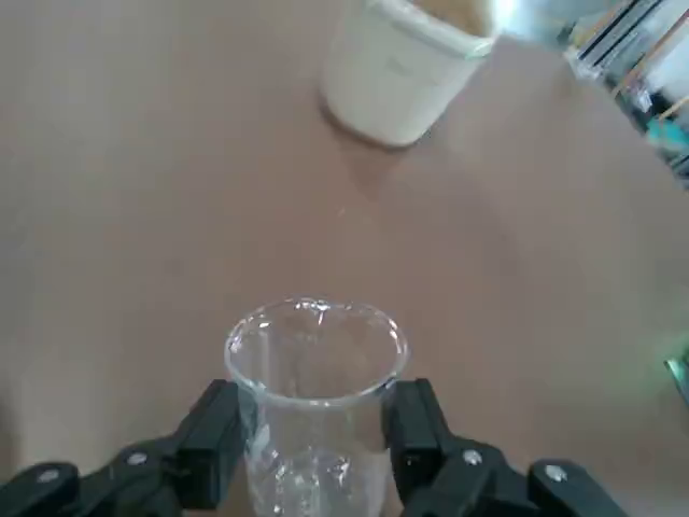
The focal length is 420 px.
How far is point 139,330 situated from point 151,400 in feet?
0.15

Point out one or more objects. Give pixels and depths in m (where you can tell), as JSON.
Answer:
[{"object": "small transparent glass measuring cup", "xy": [318, 415]}, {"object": "brown counter", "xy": [162, 215], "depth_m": 0.305}]

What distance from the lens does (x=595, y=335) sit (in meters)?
0.42

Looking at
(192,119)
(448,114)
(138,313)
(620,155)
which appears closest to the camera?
(138,313)

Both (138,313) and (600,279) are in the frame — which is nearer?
(138,313)

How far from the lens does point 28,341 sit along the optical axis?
236 mm

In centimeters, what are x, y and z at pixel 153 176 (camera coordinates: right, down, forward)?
(-14.9, -6.7, 31.8)

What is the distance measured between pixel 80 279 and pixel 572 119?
0.69 m

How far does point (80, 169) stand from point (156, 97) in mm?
100

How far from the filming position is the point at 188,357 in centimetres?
26.5

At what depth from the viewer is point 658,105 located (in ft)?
9.38

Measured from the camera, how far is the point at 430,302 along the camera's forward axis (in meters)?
0.36

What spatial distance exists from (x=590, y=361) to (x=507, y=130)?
0.32 meters

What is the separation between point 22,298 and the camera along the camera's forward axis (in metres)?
0.24

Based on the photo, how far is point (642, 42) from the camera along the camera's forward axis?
274.9 cm

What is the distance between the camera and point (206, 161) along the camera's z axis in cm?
34.4

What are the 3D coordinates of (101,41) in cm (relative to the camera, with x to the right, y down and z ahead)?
(-21.6, -19.5, 36.3)

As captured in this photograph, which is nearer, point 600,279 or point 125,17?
point 125,17
